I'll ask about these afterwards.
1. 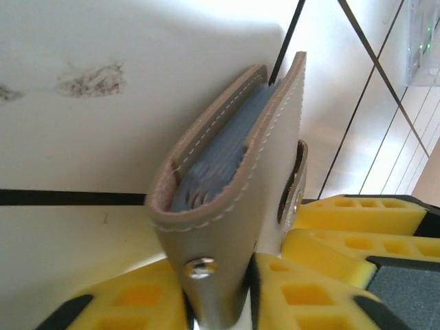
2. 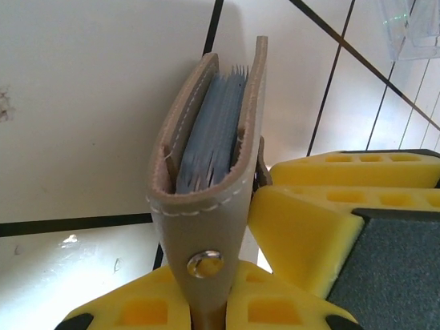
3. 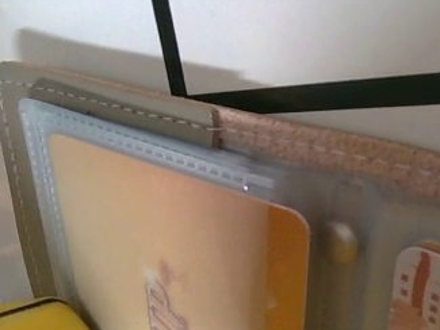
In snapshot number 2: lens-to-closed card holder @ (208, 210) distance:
0.053 m
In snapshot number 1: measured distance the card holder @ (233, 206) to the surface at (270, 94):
0.050 m
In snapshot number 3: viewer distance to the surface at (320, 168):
0.074 m
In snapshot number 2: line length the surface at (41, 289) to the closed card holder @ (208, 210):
0.072 m
